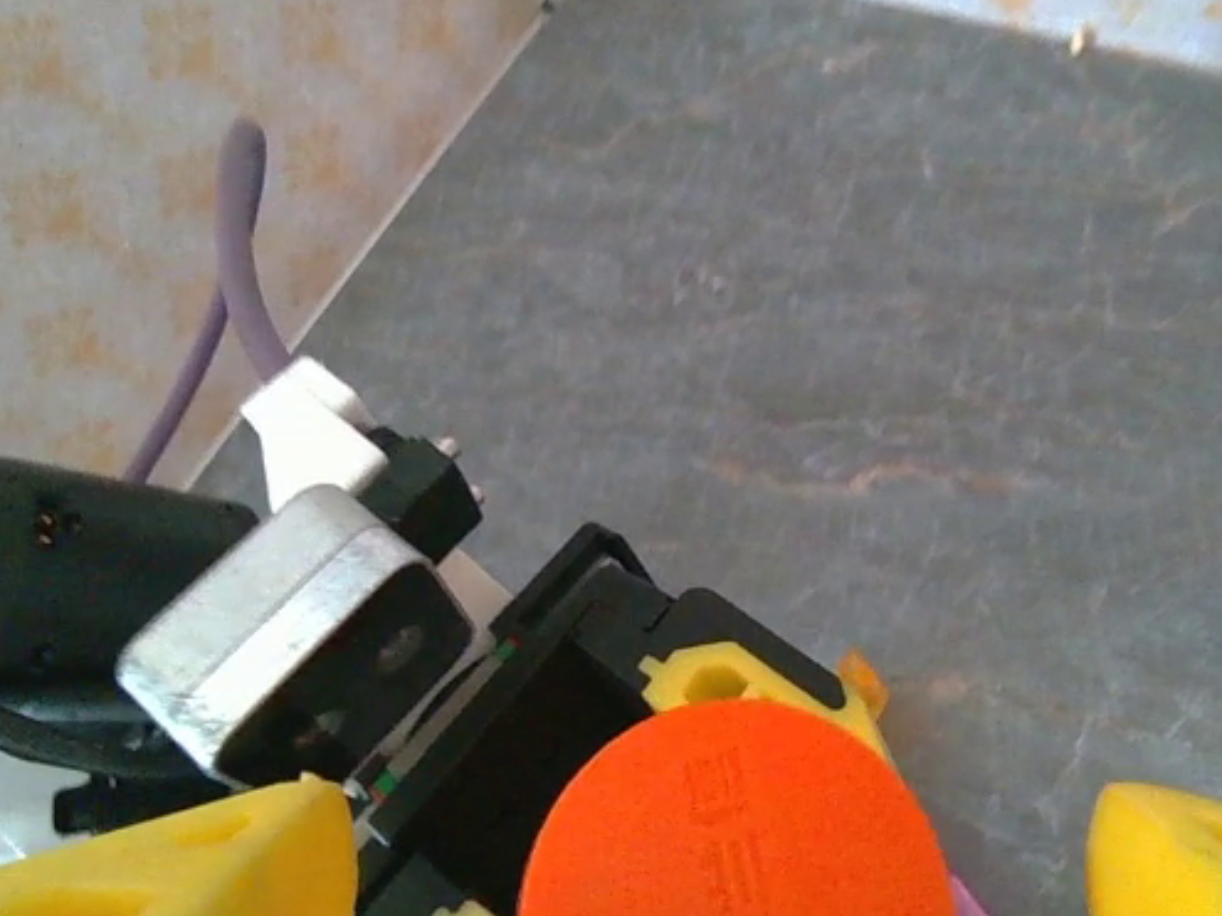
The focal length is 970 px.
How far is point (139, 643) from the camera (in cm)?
13.8
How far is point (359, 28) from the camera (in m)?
0.74
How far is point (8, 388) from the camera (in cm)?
66.7
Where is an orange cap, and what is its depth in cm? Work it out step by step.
Location: (739, 890)
Endpoints: (522, 882), (951, 882)
Span in the image = 951 - 522 = 429 px
Actual span ~ 4.8 cm
Depth = focal length * actual span / span in the image = 970 * 4.8 / 429 = 10.9 cm
